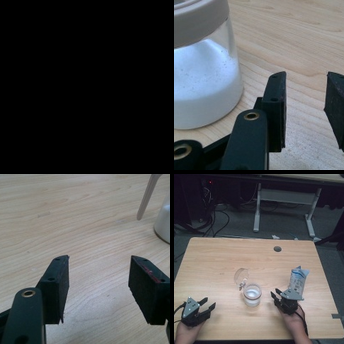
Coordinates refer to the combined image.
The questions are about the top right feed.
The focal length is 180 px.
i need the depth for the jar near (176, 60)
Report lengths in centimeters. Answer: About 11 centimeters from the camera.
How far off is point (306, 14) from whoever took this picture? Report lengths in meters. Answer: Roughly 0.28 meters from the viewpoint.
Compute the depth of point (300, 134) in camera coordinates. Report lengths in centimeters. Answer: Maybe 14 centimeters.
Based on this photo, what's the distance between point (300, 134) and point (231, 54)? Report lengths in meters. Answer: About 0.08 meters.
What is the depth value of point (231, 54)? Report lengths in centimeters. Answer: Maybe 14 centimeters.
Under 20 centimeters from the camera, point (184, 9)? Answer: Yes.
